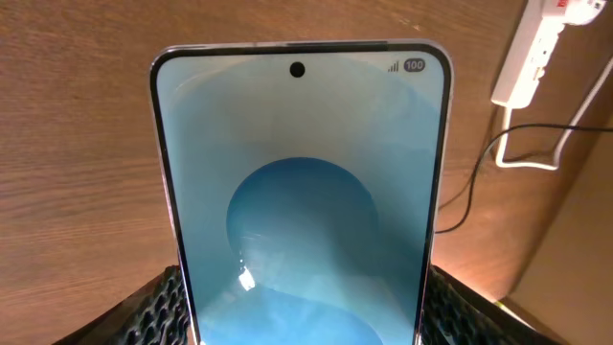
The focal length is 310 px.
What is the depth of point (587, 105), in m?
0.565
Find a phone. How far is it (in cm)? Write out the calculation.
Location: (301, 125)
Opposite edges: (167, 192), (437, 192)
Apparent span = 437 − 167 = 270 px
Physical span ≈ 7.0 cm
Distance = focal length × physical span ÷ apparent span = 310 × 7.0 ÷ 270 = 8.0 cm
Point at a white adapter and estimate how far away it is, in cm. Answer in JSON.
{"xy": [548, 13], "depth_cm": 34.4}
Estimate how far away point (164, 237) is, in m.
0.257
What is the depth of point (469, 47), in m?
0.348
